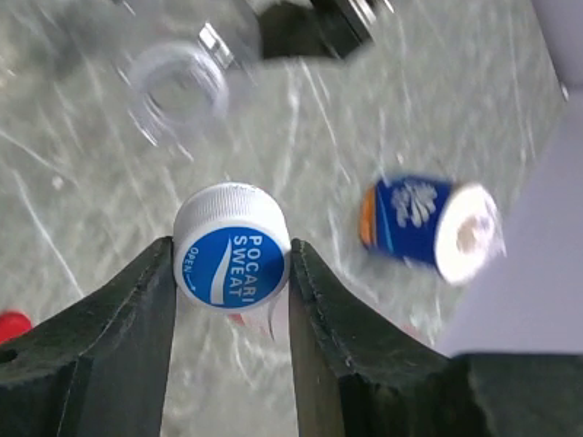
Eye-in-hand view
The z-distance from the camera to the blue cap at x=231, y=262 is 13.8 cm.
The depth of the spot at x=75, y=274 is 43.0 cm.
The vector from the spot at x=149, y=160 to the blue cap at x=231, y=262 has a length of 33.2 cm.
